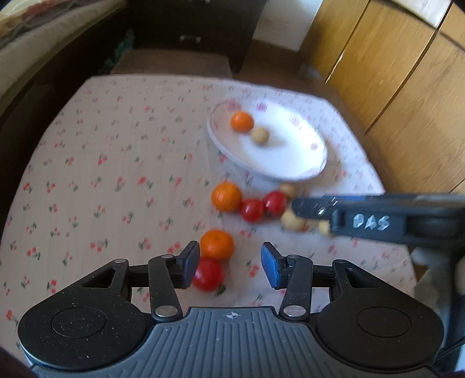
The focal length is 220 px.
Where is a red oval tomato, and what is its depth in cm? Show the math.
Position in the image: (252, 209)
Opposite edges: (240, 210), (264, 210)
Apparent size = 264 - 240 = 24 px
True size ~ 2.6 cm
Distance from the camera = focal length * true size / apparent size = 220 * 2.6 / 24 = 23.8 cm
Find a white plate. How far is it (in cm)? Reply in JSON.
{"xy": [294, 155], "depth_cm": 33.2}
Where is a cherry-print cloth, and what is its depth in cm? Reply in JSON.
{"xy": [120, 177], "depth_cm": 23.6}
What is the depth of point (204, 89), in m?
0.396
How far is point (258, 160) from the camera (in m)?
0.307
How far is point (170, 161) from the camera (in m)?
0.272
